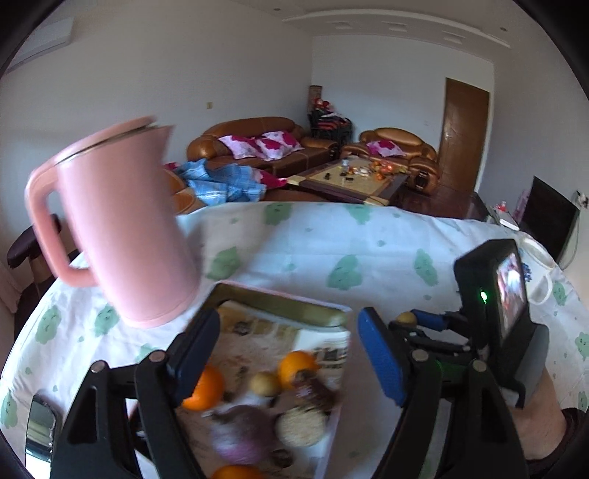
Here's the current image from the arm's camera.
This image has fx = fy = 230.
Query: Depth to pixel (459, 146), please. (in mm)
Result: The distance between the lens and pixel (459, 146) is 2757 mm.
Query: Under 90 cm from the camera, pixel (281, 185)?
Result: nope
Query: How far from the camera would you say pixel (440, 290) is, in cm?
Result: From the lens, pixel (440, 290) is about 28.5 cm away.
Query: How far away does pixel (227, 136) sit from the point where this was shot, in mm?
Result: The distance from the camera to pixel (227, 136) is 2179 mm.
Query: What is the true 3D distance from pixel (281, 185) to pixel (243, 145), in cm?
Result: The distance from pixel (281, 185) to pixel (243, 145) is 90.6 cm.
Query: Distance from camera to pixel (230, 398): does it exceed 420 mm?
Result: nope
